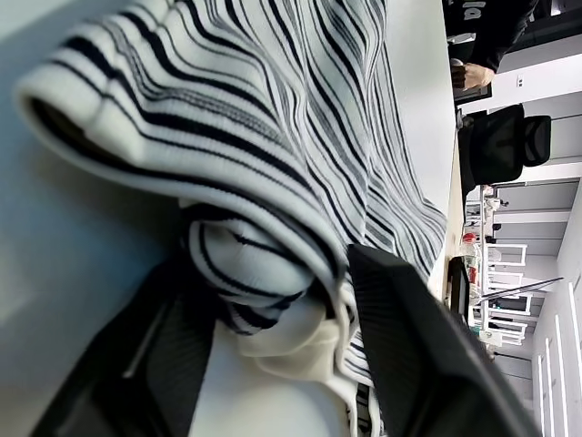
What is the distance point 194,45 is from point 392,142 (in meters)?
0.191

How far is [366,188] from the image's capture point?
0.155 metres

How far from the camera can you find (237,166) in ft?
0.203

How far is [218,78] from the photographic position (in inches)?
2.65

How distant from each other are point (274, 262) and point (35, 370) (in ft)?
0.198

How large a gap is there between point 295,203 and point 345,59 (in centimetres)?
10.7

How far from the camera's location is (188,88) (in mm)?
64

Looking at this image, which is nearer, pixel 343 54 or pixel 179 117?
pixel 179 117

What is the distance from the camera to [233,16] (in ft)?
0.260

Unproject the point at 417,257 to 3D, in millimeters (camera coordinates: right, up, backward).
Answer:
(107, -18, -229)

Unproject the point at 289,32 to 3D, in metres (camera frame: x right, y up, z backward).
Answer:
(0.000, 0.077, -0.105)

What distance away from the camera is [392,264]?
2.70 inches

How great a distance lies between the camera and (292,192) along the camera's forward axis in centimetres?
6.7

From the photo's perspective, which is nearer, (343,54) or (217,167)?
(217,167)

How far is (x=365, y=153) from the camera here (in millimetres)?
146

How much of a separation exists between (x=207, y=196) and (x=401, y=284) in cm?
4.9

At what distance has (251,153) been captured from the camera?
64mm

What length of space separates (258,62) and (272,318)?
0.071 m

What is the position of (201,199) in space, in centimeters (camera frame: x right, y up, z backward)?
(-1.9, 0.8, -6.1)

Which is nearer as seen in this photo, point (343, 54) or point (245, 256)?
point (245, 256)

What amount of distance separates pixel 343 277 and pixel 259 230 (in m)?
0.031
